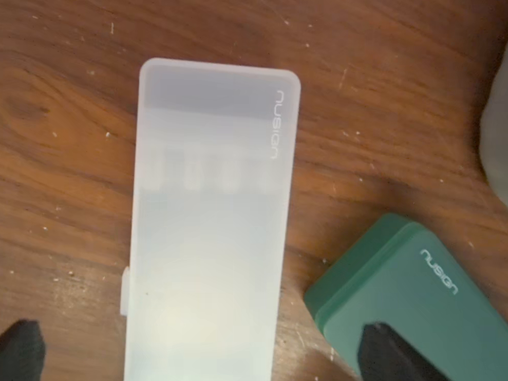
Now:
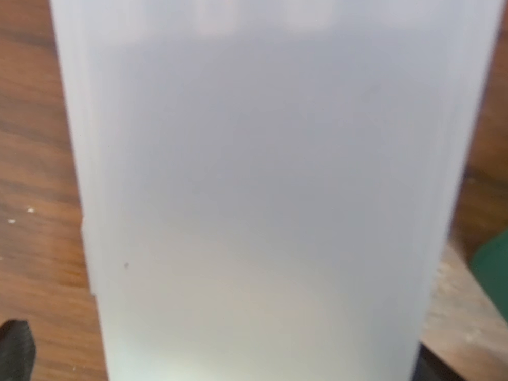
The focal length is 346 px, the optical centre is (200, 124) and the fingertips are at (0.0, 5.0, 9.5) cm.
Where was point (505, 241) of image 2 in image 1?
[314, 287]
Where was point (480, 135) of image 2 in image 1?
[301, 235]
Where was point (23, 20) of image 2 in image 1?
[93, 169]
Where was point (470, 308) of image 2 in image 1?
[305, 324]
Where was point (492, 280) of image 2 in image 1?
[310, 304]
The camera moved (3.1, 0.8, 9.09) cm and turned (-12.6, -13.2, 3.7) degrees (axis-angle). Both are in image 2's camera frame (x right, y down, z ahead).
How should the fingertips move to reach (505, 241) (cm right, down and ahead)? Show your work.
Same point in image 1: (314, 287)
Lens distortion: small
Without the rotation = (314, 287) rotated by (12.6, 13.2, -3.7) degrees = (407, 203)
Shift in x = 407 − 505 = -98 px
Pixels from centre = 407 − 200 = 207 px
Depth = (focal length × move right − pixels from centre × move ahead) ÷ shift = (346 × 3.1 − 207 × 9.09) ÷ (-98) = (1072.6 − 1881.63) ÷ (-98) = -809.03 ÷ (-98) = 8.3 cm
Right of the camera ≈ 7.3 cm
Down from the camera ≈ 2.6 cm
Offset = (right, down, depth) − fingertips = (7.3, 2.6, 8.3) − (0.0, 5.0, 9.5) = (7.3, -2.4, -1.2) cm
Would the fingertips close on that exact spot? no
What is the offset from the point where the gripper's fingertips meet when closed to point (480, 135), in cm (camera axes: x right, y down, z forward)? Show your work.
Same point in image 1: (301, 235)
Lens distortion: small
Without the rotation = (301, 235) rotated by (12.6, 13.2, -3.7) degrees = (394, 152)
Shift in x = 394 − 480 = -86 px
Pixels from centre = 394 − 200 = 194 px
Depth = (focal length × move right − pixels from centre × move ahead) ÷ shift = (346 × 3.1 − 194 × 9.09) ÷ (-86) = (1072.6 − 1763.46) ÷ (-86) = -690.86 ÷ (-86) = 8.0 cm
Right of the camera = (x − centre x) × depth ÷ focal length = (480 − 200) × 8.0 ÷ 346 = 6.5 cm
Down from the camera = (y − centre y) × depth ÷ focal length = (135 − 124) × 8.0 ÷ 346 = 0.3 cm
Offset = (right, down, depth) − fingertips = (6.5, 0.3, 8.0) − (0.0, 5.0, 9.5) = (6.5, -4.7, -1.5) cm
Would the fingertips close on that exact spot? no
